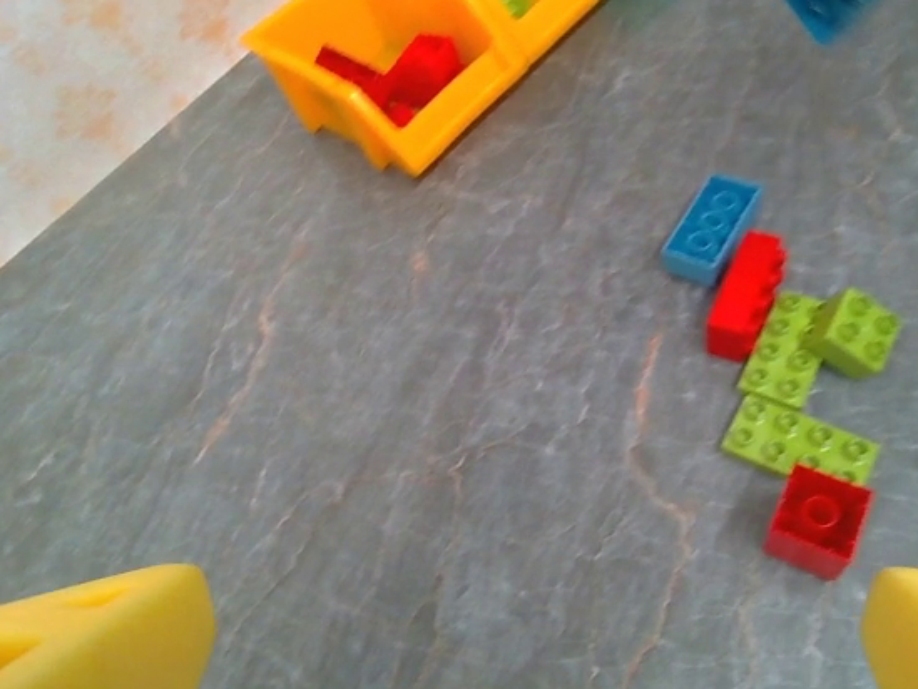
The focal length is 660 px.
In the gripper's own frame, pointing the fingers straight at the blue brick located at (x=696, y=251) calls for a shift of 8.8 cm to the right and 3.6 cm down.
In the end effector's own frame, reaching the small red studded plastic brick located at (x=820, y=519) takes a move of 11.7 cm to the right, 10.6 cm down and 14.4 cm forward.
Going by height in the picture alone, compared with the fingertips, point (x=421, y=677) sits lower.
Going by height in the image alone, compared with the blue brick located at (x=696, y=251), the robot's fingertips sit lower.
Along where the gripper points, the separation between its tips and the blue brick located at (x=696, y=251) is 28.5 cm.
